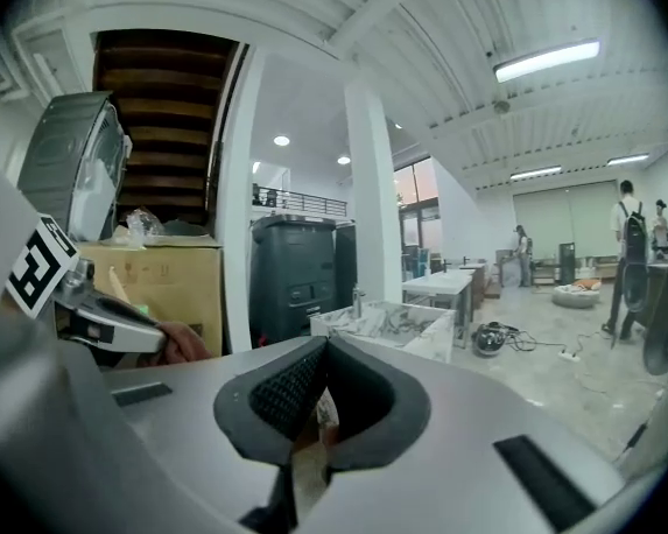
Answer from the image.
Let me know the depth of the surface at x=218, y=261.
Roughly 54.8 cm.
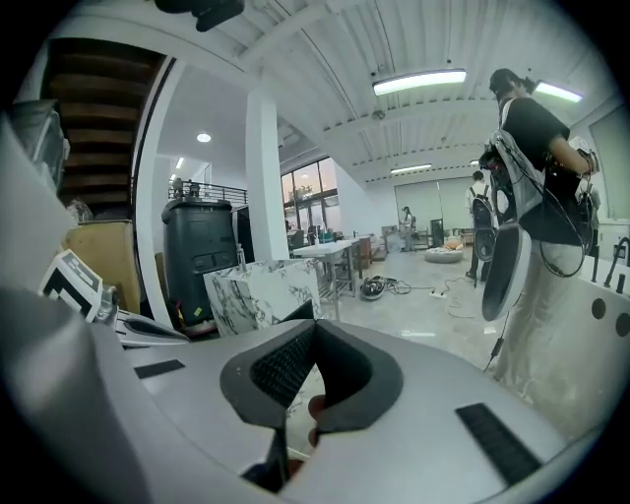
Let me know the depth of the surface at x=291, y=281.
Roughly 67.9 cm.
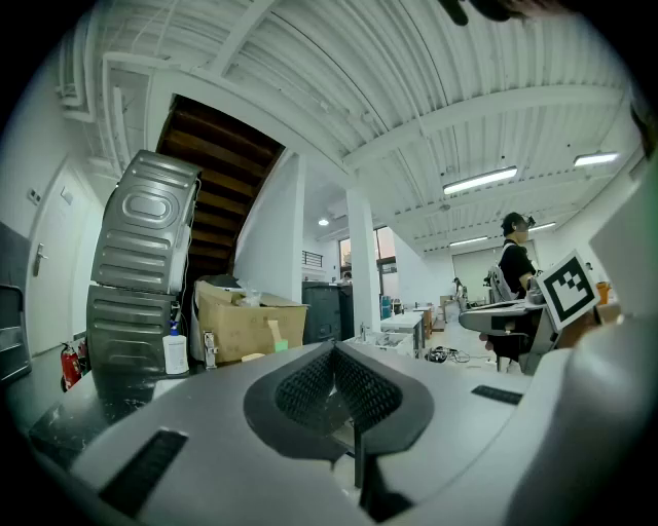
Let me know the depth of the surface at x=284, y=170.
Roughly 170.5 cm.
